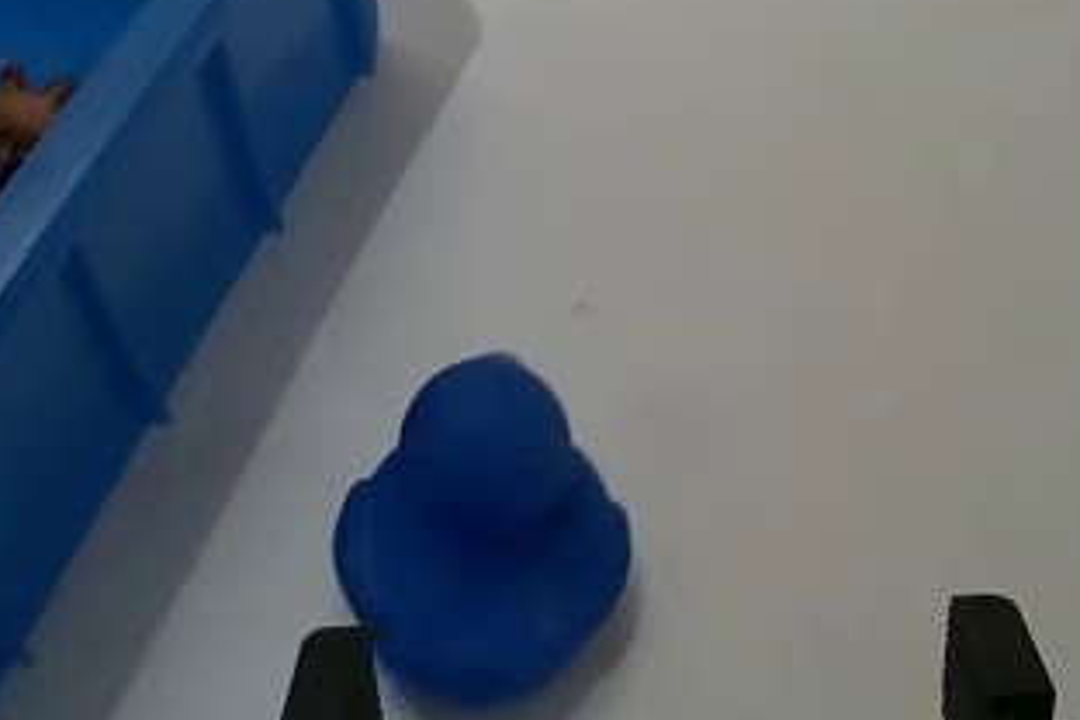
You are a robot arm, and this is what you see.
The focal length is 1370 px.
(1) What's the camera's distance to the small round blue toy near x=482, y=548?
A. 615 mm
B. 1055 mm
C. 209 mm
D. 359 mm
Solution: C
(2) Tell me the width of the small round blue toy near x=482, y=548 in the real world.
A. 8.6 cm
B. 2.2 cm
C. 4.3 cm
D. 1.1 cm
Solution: C
